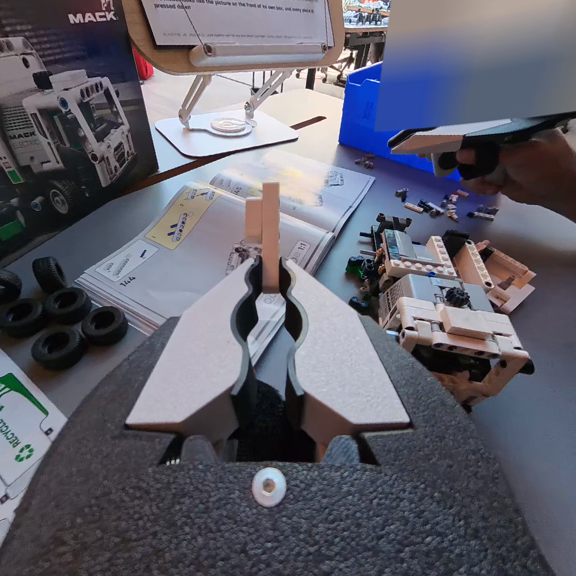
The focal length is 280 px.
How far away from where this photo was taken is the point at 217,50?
324mm

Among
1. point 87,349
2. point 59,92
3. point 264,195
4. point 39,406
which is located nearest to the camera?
point 264,195

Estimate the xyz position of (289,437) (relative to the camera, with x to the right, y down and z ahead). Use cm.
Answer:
(0.1, 9.3, 17.5)

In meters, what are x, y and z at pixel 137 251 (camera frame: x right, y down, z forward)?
(-0.150, -0.036, 0.271)

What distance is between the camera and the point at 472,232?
0.37 meters

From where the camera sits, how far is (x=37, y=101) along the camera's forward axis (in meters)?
0.23

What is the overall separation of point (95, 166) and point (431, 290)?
0.35 m

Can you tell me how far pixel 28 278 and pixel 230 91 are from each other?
139.21 inches

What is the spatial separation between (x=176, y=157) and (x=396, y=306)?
39.7cm

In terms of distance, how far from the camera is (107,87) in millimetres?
282

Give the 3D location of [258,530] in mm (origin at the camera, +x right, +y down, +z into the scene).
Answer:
(-5, 38, 44)

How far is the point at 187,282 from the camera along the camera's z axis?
253mm

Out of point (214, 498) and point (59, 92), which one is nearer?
point (214, 498)

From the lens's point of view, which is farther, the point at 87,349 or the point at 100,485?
the point at 87,349

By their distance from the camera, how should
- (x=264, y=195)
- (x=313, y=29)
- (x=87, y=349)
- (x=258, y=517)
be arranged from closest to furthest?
(x=258, y=517) → (x=264, y=195) → (x=87, y=349) → (x=313, y=29)

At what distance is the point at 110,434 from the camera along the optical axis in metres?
0.06

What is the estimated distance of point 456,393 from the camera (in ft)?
0.62

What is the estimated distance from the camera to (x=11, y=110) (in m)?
0.21

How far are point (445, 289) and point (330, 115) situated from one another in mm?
581

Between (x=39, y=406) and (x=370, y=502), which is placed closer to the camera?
(x=370, y=502)

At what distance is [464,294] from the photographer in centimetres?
18.5

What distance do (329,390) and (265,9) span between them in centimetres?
49.1

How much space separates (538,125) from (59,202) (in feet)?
1.49
